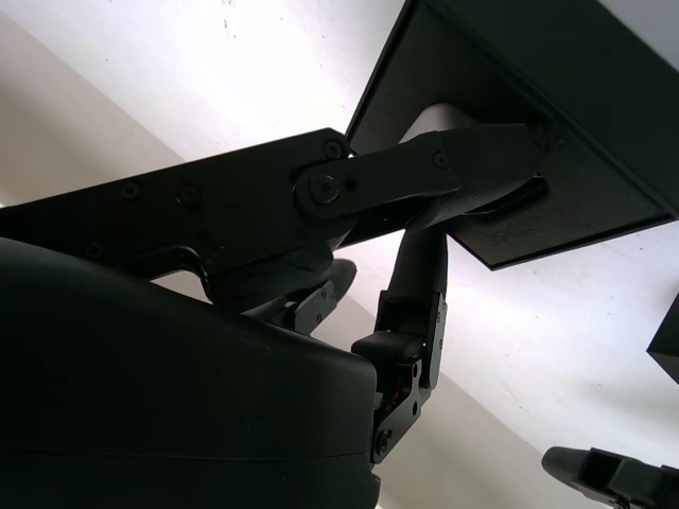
i need the depth for the box @ (594, 127)
Measure in millimeters.
Answer:
Maybe 104 millimeters.
i need the depth for pixel (526, 138)
Measure in millimeters.
Answer:
Maybe 99 millimeters.
i need the depth for pixel (47, 434)
Measure in millimeters.
Answer:
Maybe 47 millimeters.
i need the depth for pixel (180, 16)
Measure in millimeters.
Answer:
Maybe 276 millimeters.
i need the depth for pixel (638, 366)
Measure in millimeters.
Answer:
Maybe 249 millimeters.
